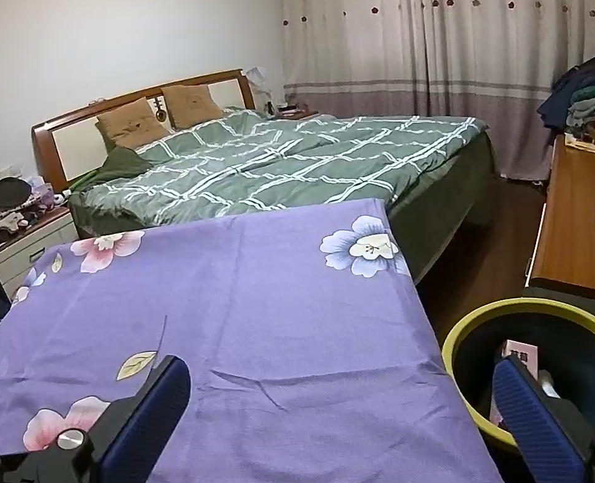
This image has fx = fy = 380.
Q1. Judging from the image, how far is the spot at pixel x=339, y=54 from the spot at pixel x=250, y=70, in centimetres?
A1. 84

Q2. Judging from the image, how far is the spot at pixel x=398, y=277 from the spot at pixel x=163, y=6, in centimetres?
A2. 305

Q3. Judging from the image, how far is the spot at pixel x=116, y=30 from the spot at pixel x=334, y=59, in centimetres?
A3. 196

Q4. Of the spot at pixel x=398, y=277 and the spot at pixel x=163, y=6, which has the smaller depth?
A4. spot at pixel x=398, y=277

